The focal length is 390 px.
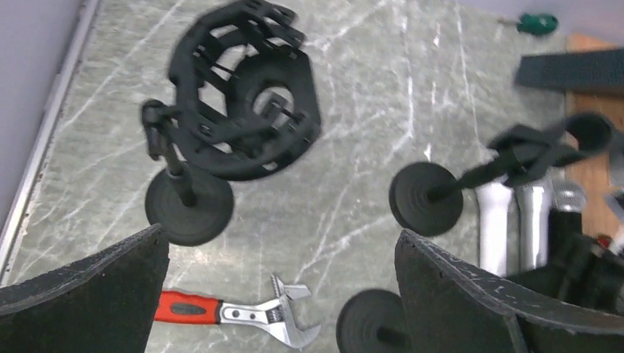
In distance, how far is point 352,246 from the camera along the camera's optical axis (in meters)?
0.521

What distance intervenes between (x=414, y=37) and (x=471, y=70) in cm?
10.7

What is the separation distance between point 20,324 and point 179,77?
18.7 centimetres

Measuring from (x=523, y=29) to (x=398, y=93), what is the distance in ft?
0.901

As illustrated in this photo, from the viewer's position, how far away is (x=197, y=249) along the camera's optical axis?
477 millimetres

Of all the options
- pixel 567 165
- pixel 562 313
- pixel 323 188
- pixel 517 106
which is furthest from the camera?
pixel 517 106

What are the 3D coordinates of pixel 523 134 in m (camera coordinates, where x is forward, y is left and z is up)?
(0.339, -0.183, 0.036)

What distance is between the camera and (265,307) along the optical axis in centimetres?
46.6

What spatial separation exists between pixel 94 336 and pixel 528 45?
77.4cm

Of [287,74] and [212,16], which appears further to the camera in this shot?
[287,74]

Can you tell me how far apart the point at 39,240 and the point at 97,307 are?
1.464 ft

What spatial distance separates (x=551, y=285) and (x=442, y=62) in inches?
14.56

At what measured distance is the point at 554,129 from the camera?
34.4 cm

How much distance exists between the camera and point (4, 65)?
42.4cm

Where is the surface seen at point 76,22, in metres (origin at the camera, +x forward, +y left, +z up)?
(0.556, 0.348, 0.227)

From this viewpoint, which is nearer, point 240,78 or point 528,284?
point 240,78

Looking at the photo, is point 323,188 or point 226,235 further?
point 323,188

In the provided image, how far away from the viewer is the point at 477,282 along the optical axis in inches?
3.64

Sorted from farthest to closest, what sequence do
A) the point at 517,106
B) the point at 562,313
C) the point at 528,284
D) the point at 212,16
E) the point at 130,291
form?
1. the point at 517,106
2. the point at 528,284
3. the point at 212,16
4. the point at 130,291
5. the point at 562,313

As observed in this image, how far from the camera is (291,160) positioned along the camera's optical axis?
22.5cm

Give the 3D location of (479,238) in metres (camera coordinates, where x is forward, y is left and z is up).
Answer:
(0.565, -0.242, -0.090)

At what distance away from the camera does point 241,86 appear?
0.855 feet

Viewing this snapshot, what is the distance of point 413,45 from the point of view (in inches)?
24.76
